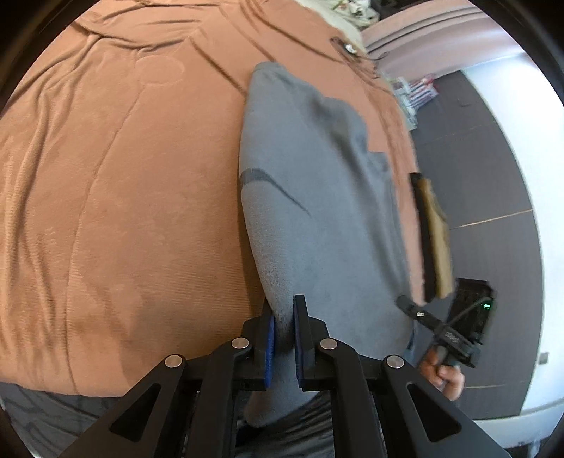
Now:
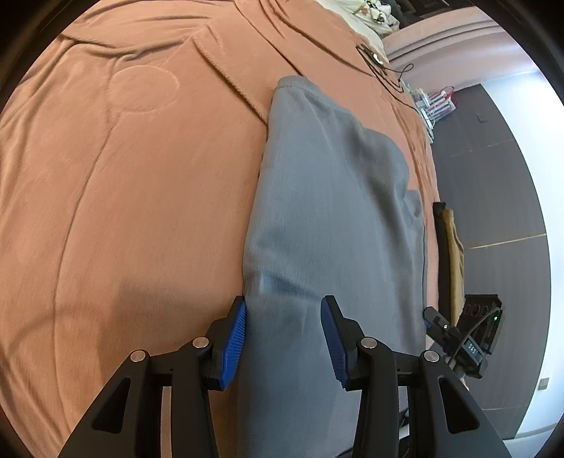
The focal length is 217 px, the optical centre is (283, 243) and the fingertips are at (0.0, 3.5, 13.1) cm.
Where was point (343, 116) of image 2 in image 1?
[305, 89]
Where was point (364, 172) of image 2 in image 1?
[325, 127]
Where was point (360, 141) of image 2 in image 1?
[320, 106]
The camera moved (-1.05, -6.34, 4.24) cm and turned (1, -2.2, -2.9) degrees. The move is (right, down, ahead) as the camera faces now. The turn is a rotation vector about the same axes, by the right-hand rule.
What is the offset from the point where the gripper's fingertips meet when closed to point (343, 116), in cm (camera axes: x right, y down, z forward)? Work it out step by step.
Match in image 1: (305, 89)
Lens distortion: large, but it mostly cancels out here
Corrected for the turn = (305, 89) rotated by (-1, 2.2, 2.9) degrees = (321, 95)
Parallax in x = 321 - 343 = -22 px
Pixels from centre = 321 - 283 = 38 px
Depth = (focal length · move right - pixels from centre · move ahead) / parallax = (217 · (-1.05) - 38 · 4.24) / (-22) = (-227.85 - 161.12) / (-22) = -388.97 / (-22) = 17.7 cm
Right of the camera ≈ 5.8 cm
Down from the camera ≈ -12.3 cm
Offset = (right, down, depth) - fingertips = (5.8, -12.3, 17.7) - (0.0, 3.5, 13.1) = (5.8, -15.8, 4.6) cm
Between the fingers? no
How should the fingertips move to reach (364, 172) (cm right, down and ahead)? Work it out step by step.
Match in image 1: (325, 127)
Lens distortion: too large to triangulate
Depth by eye ≈ 19.1 cm
Right of the camera ≈ 7.8 cm
Down from the camera ≈ -6.9 cm
Offset = (right, down, depth) - fingertips = (7.8, -6.9, 19.1) - (0.0, 3.5, 13.1) = (7.8, -10.4, 6.0) cm
Between the fingers? no
